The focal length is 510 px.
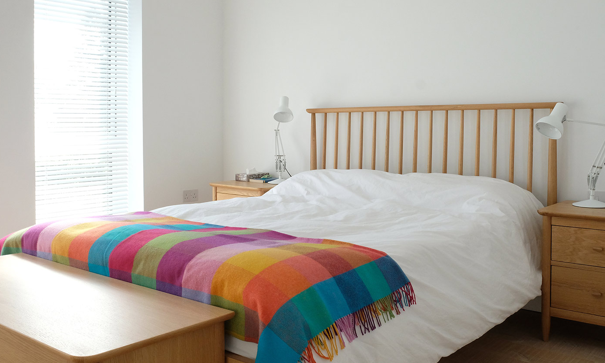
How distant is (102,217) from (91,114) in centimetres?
168

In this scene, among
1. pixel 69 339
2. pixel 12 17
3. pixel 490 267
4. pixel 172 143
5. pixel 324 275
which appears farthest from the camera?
pixel 172 143

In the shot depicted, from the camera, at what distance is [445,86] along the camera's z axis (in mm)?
3039

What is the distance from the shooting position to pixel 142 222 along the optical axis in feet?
6.97

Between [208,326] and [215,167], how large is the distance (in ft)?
10.1

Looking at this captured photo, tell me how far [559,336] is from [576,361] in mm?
305

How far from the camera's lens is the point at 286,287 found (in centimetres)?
131

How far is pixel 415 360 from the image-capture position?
1547 mm

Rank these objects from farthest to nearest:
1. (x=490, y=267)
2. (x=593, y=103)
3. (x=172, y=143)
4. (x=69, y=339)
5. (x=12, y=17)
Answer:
(x=172, y=143) > (x=12, y=17) > (x=593, y=103) > (x=490, y=267) > (x=69, y=339)

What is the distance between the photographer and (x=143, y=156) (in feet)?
12.3

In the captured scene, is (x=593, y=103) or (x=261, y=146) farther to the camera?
(x=261, y=146)

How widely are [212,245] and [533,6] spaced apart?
2.19m

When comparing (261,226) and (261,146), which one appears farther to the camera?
(261,146)

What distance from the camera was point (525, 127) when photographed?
9.08 ft

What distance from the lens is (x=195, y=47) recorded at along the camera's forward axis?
406 centimetres

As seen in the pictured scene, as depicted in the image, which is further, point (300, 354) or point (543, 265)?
point (543, 265)

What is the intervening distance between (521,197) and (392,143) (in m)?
0.98

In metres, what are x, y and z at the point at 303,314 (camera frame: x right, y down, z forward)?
(0.00, 0.33, 1.27)

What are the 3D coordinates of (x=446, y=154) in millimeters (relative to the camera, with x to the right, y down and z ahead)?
(856, -161, 3007)

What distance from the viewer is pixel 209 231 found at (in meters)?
1.93

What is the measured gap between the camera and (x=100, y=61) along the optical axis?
147 inches

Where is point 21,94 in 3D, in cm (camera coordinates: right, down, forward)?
(-171, -53, 309)

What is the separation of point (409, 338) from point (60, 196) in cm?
284
